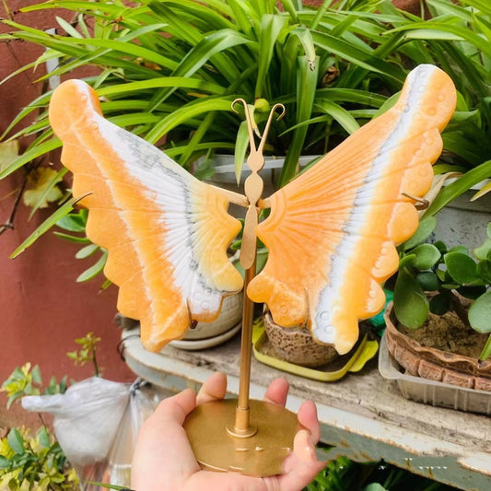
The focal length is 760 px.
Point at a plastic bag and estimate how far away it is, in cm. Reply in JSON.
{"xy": [98, 425], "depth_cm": 88.6}
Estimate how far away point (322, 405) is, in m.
0.71
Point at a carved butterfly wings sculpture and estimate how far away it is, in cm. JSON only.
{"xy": [296, 231], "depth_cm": 50.9}
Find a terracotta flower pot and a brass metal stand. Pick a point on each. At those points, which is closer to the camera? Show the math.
Terracotta flower pot: at (298, 344), depth: about 72.3 cm
Brass metal stand: at (245, 417), depth: about 56.7 cm
Depths: 56.7 < 72.3
Closer: brass metal stand
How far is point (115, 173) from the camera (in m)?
0.52
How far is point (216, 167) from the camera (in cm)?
77.6
